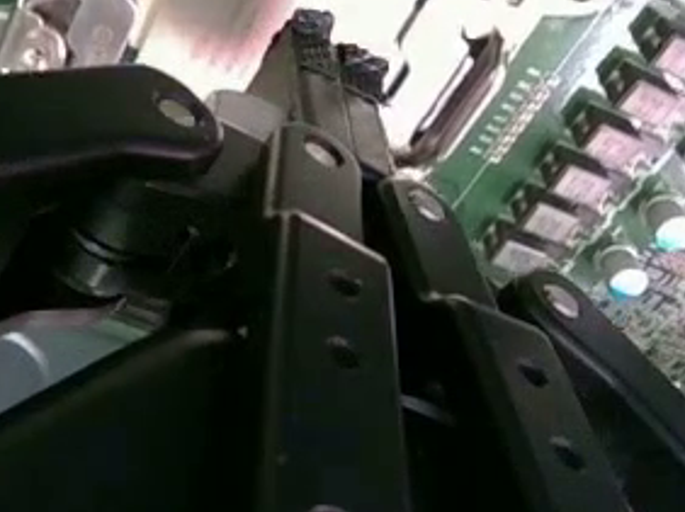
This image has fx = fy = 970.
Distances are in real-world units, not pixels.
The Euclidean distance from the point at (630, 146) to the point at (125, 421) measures 13 cm.
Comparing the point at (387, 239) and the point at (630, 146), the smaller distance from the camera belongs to the point at (387, 239).
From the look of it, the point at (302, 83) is 14 cm from the camera.
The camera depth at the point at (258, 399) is 8 cm.
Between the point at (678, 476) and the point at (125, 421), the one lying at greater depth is the point at (678, 476).
